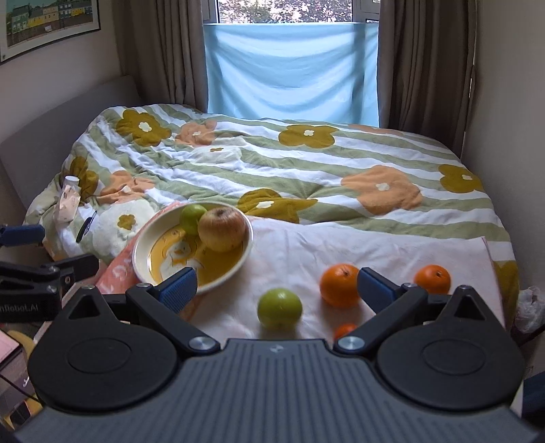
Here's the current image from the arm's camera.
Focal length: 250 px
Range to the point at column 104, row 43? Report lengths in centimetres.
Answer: 111.0 centimetres
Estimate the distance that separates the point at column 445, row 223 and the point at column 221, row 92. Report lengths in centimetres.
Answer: 153.3 centimetres
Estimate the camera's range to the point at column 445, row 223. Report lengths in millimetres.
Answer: 645 millimetres
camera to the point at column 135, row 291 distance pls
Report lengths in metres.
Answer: 0.080 metres
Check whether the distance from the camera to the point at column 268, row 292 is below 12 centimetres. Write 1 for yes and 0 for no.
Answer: 0
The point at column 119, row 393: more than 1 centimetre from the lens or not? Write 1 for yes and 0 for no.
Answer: 1
